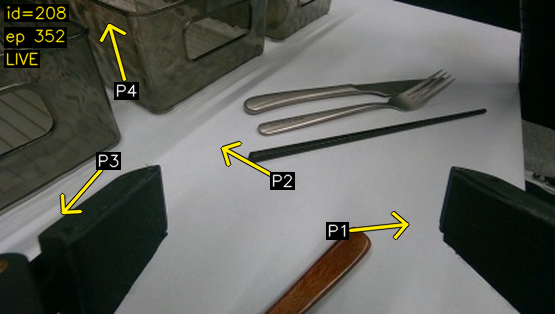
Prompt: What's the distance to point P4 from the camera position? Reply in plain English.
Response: From where the picture was taken, point P4 is about 0.186 meters away.

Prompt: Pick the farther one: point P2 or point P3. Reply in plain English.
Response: Between point P2 and point P3, the object deeper in the scene is point P2.

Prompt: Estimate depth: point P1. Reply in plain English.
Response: Point P1 sits 0.177 meters from the camera.

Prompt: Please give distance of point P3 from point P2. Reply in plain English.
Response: The 3D distance between point P3 and point P2 comes to 0.101 meters.

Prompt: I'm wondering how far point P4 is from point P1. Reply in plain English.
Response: The real-world distance between point P1 and point P4 is approximately 0.231 meters.

